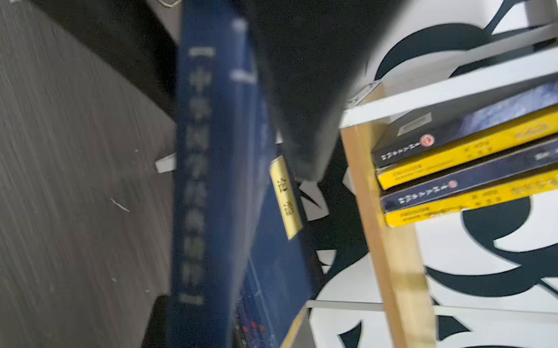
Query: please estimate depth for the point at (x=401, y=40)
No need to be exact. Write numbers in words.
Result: Five hundred sixteen millimetres
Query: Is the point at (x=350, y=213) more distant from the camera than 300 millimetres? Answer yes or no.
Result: Yes
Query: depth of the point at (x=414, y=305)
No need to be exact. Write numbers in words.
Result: Three hundred fifty-five millimetres
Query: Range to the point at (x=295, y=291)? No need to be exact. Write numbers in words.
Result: Four hundred eleven millimetres
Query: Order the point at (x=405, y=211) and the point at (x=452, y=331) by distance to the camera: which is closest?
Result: The point at (x=405, y=211)
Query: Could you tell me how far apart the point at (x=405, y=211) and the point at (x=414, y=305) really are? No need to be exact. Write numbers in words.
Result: One hundred sixteen millimetres
